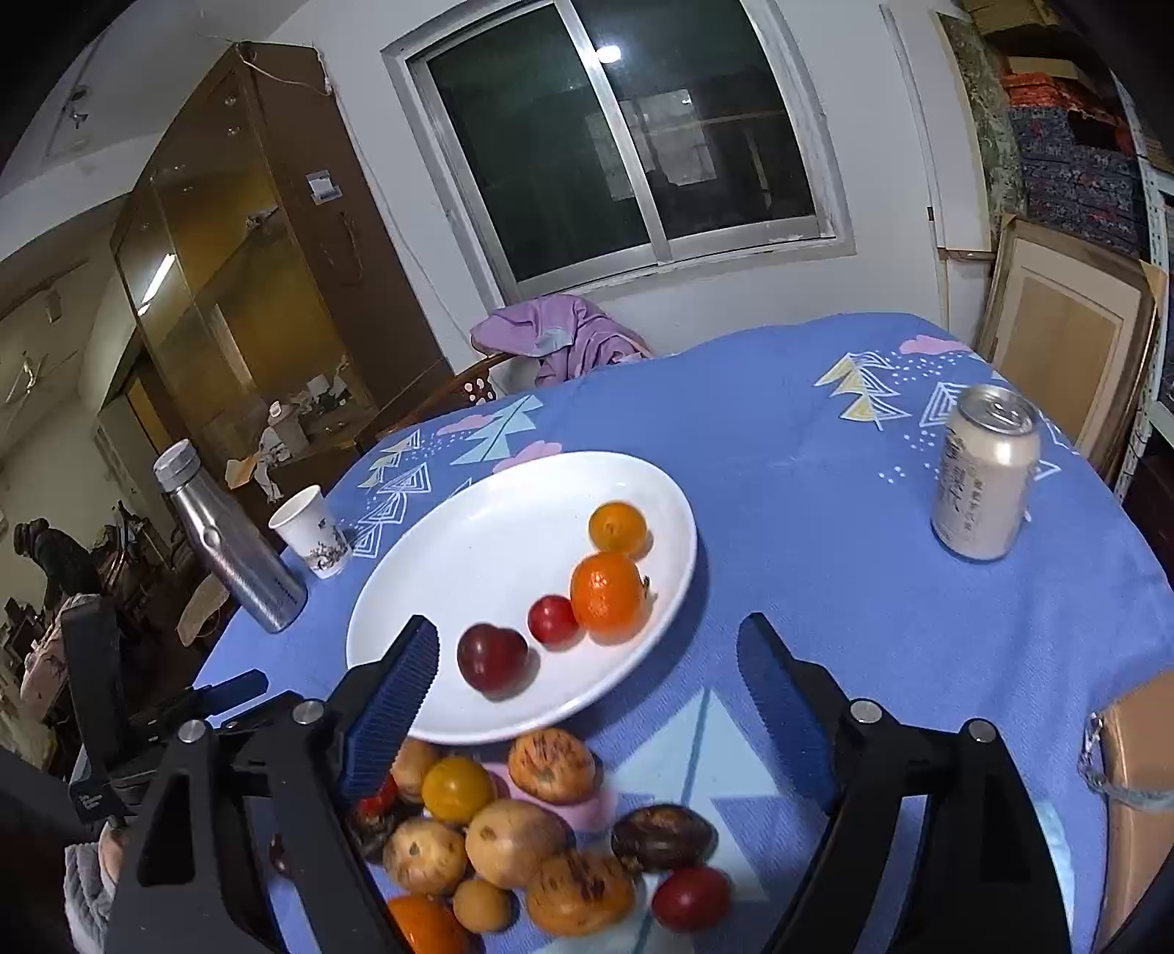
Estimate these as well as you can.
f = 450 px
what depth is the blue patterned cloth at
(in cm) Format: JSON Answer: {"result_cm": 34.3}
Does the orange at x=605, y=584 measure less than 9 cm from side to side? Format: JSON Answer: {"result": true}
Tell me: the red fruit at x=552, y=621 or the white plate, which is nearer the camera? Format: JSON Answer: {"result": "red fruit"}
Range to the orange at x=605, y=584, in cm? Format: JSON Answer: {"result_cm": 23.2}
